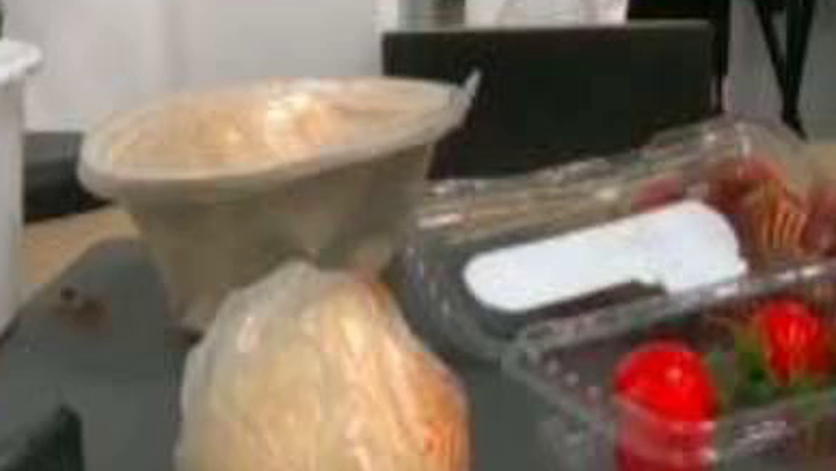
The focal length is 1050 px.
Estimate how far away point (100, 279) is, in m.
0.54
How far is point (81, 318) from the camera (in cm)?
48.2
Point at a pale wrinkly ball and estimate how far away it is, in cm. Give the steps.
Location: (318, 465)
Opposite edges: (180, 428), (468, 457)
Apparent size = √((468 - 180)² + (457 - 428)²) = 289 px
Real size ≈ 7.4 cm
Distance = focal length · real size / apparent size = 1050 · 7.4 / 289 = 26.9 cm
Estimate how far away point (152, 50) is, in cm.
83.2
